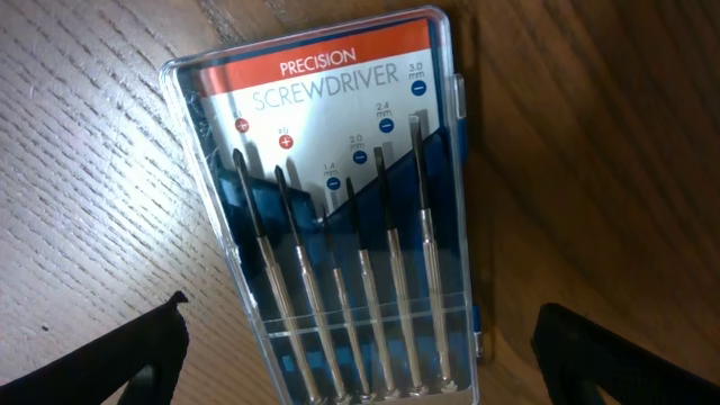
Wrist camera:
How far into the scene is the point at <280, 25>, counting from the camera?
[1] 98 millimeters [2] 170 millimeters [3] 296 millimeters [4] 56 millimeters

1

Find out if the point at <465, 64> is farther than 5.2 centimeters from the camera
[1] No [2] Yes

2

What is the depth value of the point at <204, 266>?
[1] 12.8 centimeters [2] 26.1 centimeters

1

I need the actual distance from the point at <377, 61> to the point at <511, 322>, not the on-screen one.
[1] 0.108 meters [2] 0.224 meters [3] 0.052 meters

1

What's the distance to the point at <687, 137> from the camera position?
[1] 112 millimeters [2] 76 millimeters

1

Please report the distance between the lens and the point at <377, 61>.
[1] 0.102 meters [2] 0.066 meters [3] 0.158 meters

1

